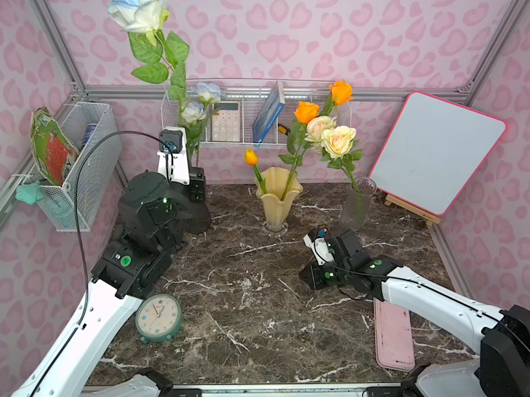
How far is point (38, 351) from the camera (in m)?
0.797
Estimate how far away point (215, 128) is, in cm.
97.3
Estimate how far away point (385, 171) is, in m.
1.066
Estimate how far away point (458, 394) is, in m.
0.550
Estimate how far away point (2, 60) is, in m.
0.692
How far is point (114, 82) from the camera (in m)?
0.956
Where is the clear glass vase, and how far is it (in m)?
(362, 187), 1.002 m
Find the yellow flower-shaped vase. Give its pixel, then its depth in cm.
(275, 207), 94.0 cm
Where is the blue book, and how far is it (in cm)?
(267, 118), 91.3 cm
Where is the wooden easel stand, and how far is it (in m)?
(430, 219), 1.075 m
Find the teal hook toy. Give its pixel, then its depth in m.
(30, 193), 0.637 m
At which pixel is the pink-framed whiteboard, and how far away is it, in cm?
(429, 155), 92.6 cm
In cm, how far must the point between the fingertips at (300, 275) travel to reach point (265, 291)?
15.1
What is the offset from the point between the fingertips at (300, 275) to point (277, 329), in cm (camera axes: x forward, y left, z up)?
2.5, 6.3, -15.6
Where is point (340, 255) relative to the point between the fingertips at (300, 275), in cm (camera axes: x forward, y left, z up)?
-17.1, -6.2, 8.1
